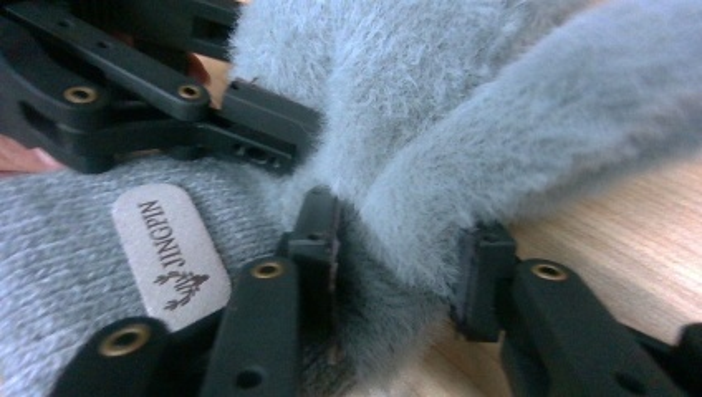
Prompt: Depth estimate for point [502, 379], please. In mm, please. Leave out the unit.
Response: 98

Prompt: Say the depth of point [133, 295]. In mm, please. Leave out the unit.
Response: 80

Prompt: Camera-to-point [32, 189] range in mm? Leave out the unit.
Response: 100

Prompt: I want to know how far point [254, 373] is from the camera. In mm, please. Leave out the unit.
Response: 49

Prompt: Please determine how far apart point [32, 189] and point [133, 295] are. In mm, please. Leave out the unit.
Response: 52

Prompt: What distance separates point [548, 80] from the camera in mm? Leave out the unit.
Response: 76

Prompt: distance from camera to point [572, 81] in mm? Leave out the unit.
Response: 75

